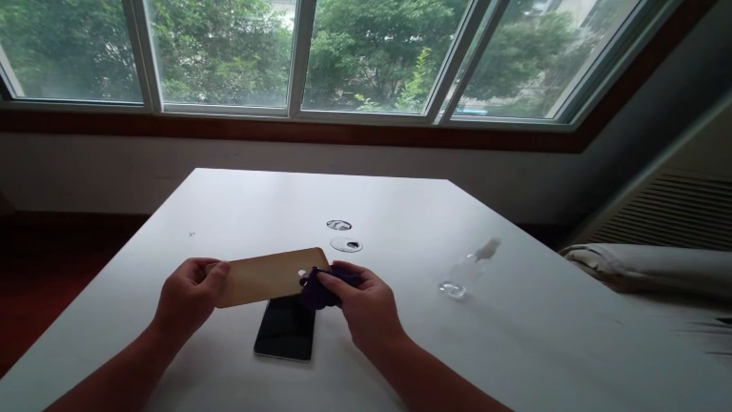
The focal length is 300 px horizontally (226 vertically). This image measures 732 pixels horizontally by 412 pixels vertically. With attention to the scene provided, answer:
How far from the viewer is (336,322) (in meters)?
0.410

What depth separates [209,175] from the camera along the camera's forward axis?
0.941 metres

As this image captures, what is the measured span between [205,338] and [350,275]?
22.8cm

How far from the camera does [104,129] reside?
5.083ft

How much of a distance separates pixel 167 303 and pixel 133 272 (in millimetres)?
221

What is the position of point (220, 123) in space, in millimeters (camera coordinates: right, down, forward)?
(-895, -686, 1786)

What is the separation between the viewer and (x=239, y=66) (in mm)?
6266

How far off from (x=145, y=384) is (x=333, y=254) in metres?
0.419

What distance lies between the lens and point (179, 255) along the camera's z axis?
484 mm

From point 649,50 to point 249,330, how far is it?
2472mm

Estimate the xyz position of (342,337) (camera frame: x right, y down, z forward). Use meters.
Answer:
(-0.028, 0.238, 0.389)

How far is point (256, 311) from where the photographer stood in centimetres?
38.7

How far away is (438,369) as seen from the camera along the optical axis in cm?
32.0

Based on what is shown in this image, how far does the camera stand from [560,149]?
2.556 metres

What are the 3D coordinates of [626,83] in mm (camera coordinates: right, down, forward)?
(1193, -762, 2130)

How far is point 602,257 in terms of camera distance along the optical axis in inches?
59.36
